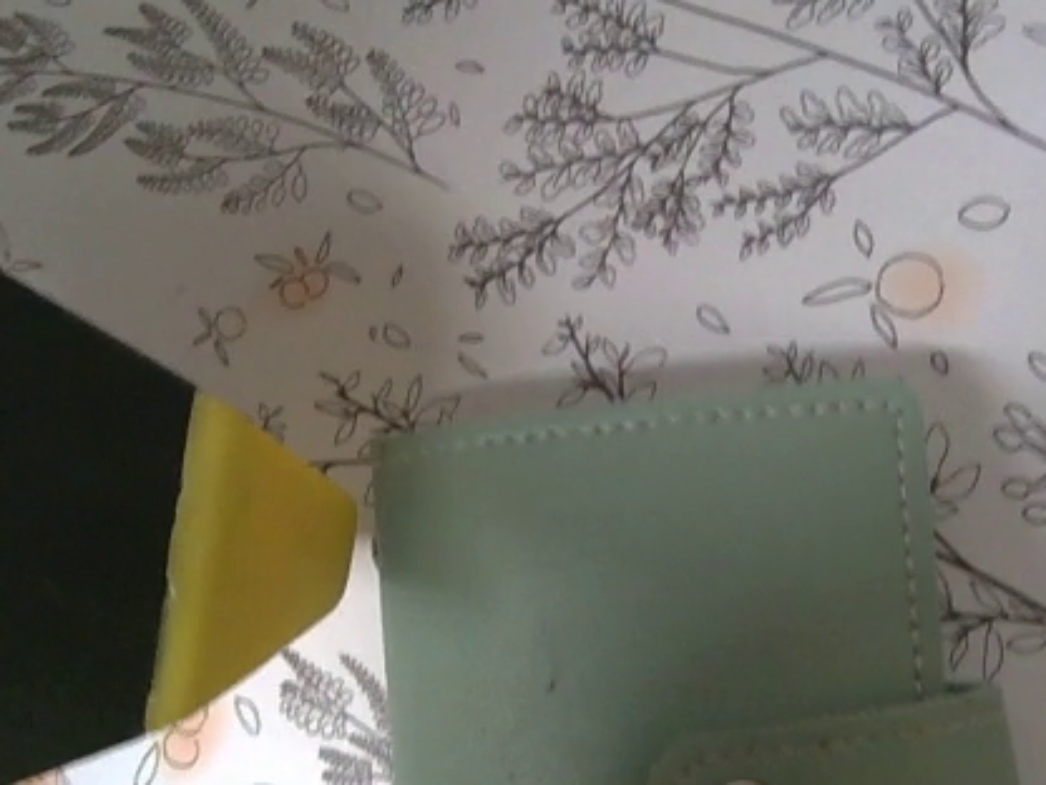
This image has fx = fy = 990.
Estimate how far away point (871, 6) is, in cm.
14.2
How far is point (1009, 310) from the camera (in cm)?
13.4
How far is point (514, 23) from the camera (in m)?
0.156
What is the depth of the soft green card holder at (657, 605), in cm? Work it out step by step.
Real span ≈ 7.9 cm
Edge pixels: (395, 777), (1004, 728)
Span in pixels = sqrt((1004 - 395)^2 + (777 - 728)^2) = 611 px
Depth = focal length * real span / span in pixels = 990 * 7.9 / 611 = 12.8 cm
